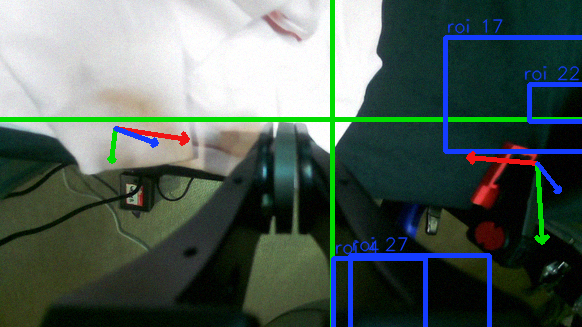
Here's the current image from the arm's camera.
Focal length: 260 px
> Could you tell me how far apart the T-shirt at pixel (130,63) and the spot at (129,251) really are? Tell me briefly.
Estimated: 113.5 centimeters.
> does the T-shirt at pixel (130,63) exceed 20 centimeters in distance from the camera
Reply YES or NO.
NO
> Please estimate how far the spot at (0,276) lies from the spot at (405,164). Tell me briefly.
Around 152.6 centimeters, point to point.
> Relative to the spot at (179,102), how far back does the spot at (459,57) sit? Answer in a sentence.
The spot at (459,57) is farther by 3.8 centimeters.
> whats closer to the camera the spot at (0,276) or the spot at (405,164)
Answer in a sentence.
The closer one is the spot at (405,164).
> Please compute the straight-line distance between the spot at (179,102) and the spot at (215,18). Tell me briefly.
Looks like 4.6 centimeters.
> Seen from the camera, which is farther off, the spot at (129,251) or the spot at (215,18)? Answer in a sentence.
The spot at (129,251) sits farther back.
